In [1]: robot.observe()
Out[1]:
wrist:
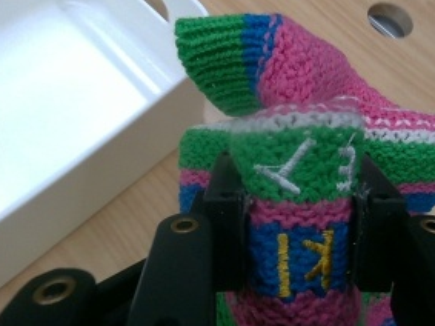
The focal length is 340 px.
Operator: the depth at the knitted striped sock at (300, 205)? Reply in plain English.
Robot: Roughly 0.074 meters from the viewpoint.
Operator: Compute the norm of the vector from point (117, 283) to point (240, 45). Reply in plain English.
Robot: I'd say 0.063 meters.
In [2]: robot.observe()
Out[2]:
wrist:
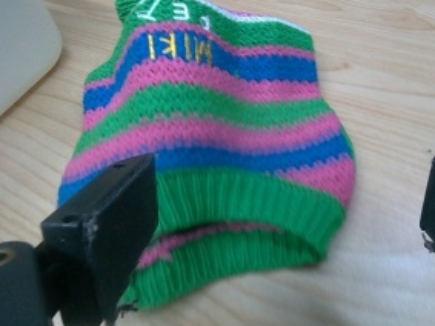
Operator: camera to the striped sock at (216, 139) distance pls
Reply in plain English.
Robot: It's roughly 0.149 meters from the lens.
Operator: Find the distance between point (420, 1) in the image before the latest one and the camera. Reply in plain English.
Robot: It's about 0.364 meters away.
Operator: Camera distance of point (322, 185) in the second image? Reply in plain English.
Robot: Somewhere near 0.151 meters.
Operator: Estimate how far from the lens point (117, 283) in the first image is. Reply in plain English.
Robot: 0.069 meters from the camera.
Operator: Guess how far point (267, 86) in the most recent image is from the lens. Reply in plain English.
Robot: Its depth is about 0.179 meters.
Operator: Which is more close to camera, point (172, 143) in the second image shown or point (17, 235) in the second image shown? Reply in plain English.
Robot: Closer: point (172, 143) in the second image shown
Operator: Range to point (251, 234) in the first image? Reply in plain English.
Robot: About 0.078 meters.
